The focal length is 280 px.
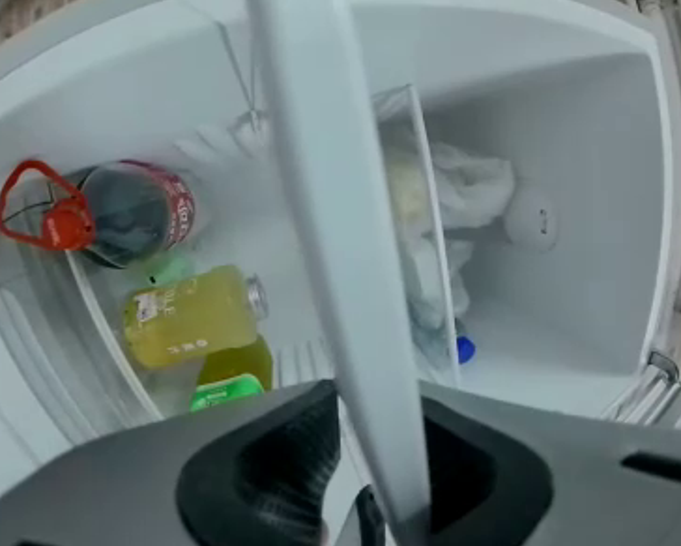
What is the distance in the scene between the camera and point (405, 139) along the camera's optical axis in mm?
456

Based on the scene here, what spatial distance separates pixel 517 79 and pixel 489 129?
0.137 metres

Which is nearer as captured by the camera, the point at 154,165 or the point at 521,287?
the point at 154,165

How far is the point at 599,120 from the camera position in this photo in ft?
0.759

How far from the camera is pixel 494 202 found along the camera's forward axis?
38.9 cm

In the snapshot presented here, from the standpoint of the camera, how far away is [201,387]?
1.264 ft

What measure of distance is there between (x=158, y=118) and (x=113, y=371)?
0.296m

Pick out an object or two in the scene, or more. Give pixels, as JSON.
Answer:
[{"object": "white strip", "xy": [318, 146]}]

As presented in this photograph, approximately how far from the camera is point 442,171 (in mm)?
406

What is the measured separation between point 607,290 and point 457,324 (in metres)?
0.232

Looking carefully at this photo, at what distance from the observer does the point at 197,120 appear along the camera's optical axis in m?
0.217

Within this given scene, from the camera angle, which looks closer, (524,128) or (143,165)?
(143,165)

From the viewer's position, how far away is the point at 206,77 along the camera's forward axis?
153 millimetres

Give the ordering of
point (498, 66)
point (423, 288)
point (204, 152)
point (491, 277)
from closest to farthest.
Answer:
point (498, 66) < point (204, 152) < point (423, 288) < point (491, 277)

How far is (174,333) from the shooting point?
0.964ft

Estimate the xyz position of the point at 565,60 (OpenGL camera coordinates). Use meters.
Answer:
(0.241, 0.226, -0.202)

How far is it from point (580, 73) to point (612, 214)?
0.590ft

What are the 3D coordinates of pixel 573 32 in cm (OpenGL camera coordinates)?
(19.0, 19.6, -14.0)
